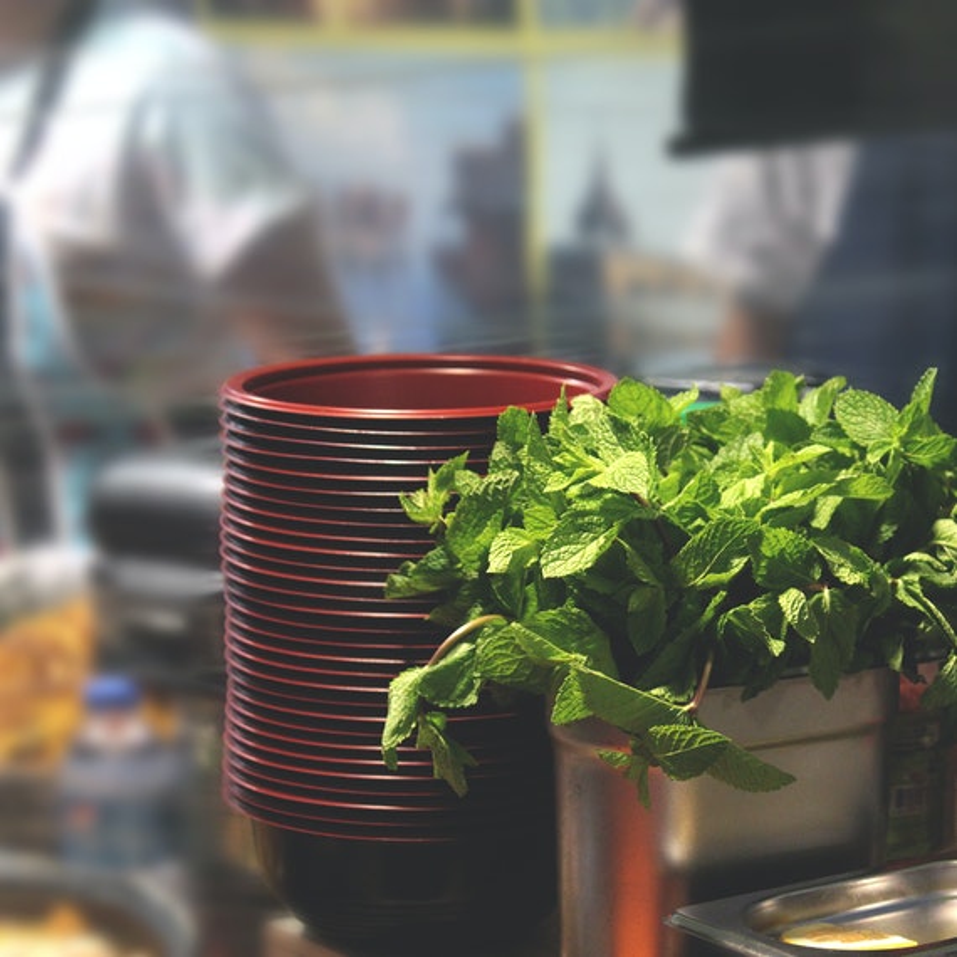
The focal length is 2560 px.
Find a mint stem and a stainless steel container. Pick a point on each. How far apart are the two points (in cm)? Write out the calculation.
Mint stem: pixel (462, 635), depth ≈ 115.0 cm
Stainless steel container: pixel (719, 818), depth ≈ 112.9 cm
Gap across the image ≈ 13.9 cm
Depth gap = 115.0 - 112.9 = 2.1 cm
Total distance = √(gap across the image² + depth gap²) = √(13.9² + 2.1²) = 14.1 cm
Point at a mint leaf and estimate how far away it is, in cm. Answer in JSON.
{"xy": [620, 702], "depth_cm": 107.8}
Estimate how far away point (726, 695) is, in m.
1.107
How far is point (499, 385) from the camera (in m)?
1.343
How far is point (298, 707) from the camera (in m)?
1.215
